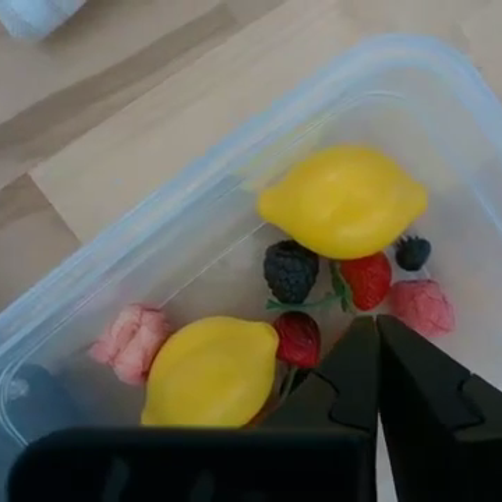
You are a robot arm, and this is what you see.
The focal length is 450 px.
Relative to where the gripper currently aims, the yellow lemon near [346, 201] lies 0 centimeters to the left and 2 centimeters up.
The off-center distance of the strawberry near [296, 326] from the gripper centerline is 2 centimeters to the left.
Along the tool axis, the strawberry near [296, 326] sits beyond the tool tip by 7 centimeters.
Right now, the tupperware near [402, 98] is 13 centimeters from the gripper tips.
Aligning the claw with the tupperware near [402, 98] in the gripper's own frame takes 3 centimeters to the right and 5 centimeters up.
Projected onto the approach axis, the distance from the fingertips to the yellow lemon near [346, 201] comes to 6 centimeters.
